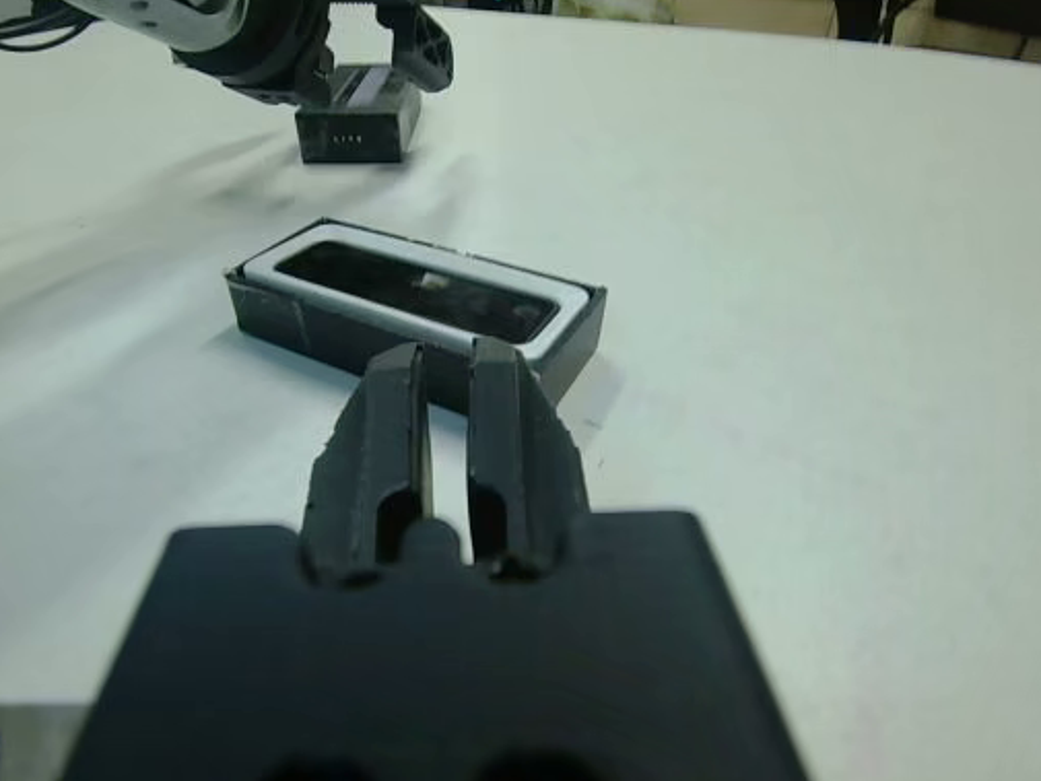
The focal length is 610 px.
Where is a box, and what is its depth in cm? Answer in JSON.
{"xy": [572, 328], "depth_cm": 16.4}
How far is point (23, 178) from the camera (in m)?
0.319
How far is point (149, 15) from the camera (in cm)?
22.0
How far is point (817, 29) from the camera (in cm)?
202.3
